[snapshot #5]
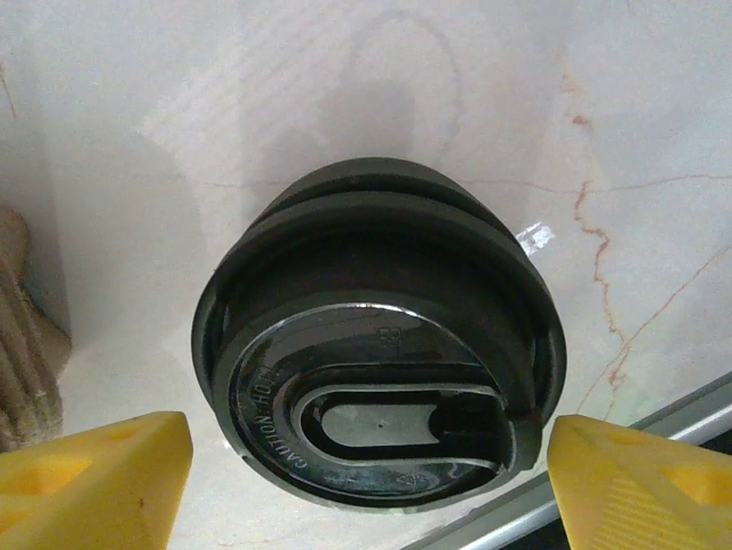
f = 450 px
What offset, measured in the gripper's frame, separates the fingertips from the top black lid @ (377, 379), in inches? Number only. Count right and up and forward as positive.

(+0.1, +0.5, +0.1)

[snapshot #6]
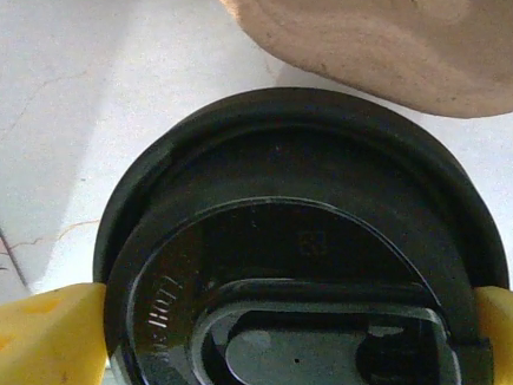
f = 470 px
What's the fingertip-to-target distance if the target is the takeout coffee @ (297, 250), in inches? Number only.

0.8

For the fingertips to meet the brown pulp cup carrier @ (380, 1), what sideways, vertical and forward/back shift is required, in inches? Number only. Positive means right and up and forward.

(+0.9, +2.0, +2.3)

